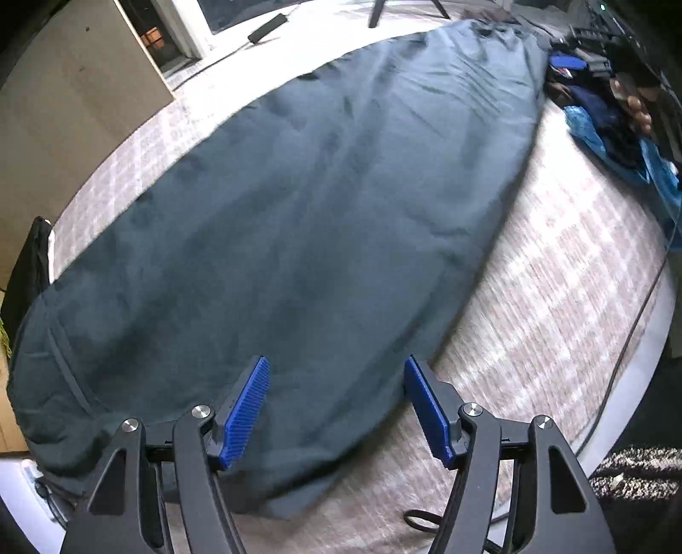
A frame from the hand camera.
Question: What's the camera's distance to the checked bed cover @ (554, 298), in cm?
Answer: 15.0 centimeters

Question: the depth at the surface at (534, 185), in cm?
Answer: 17.0 centimeters

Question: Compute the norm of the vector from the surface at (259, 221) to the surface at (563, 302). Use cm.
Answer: 24.1 centimeters

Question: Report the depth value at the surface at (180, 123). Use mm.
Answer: 235 millimeters

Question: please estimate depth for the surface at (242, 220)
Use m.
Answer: 0.183 meters

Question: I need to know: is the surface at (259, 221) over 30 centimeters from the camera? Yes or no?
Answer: no

